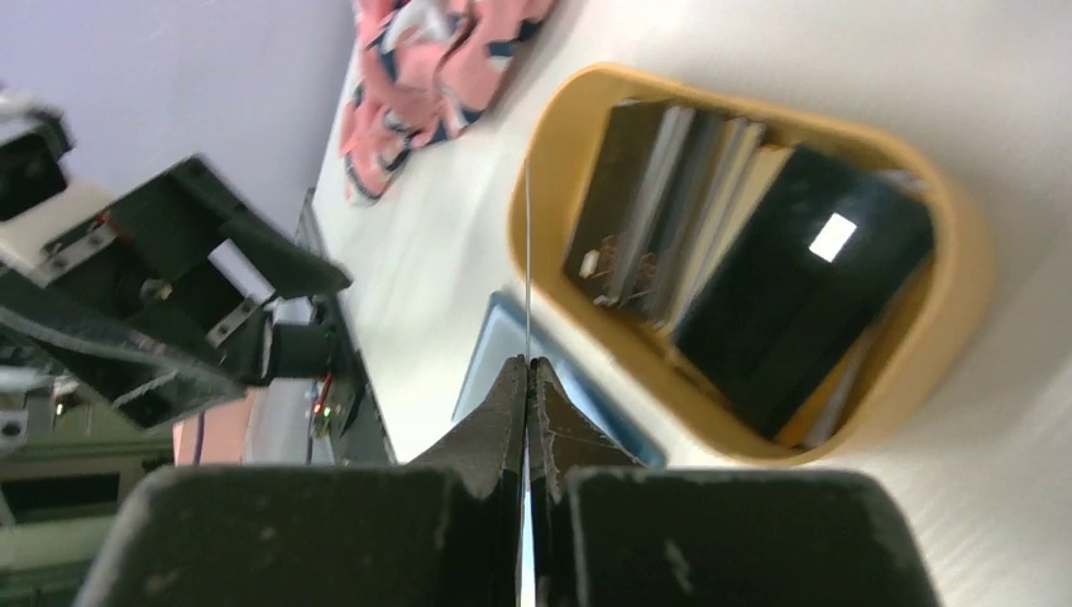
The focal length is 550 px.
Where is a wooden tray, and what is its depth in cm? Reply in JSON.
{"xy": [939, 310], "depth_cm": 12.8}
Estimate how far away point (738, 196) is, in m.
0.20
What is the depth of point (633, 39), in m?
0.28
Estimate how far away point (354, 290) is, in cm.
59.2
